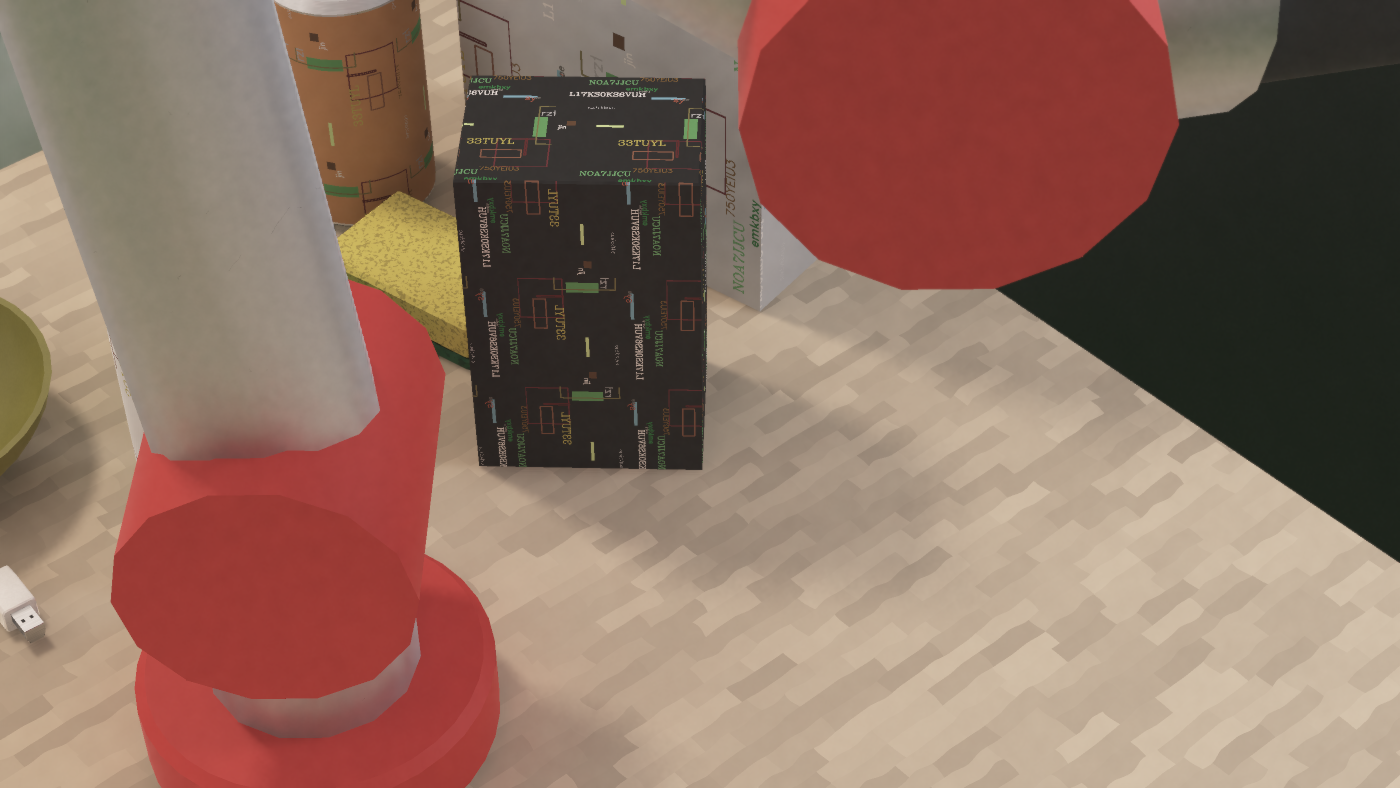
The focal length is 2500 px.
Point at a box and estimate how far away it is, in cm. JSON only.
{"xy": [585, 269], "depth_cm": 94.5}
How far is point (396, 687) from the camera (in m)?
0.88
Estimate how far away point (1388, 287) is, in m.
1.26
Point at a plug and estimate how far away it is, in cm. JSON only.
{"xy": [19, 607], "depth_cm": 95.1}
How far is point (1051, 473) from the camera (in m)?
1.01
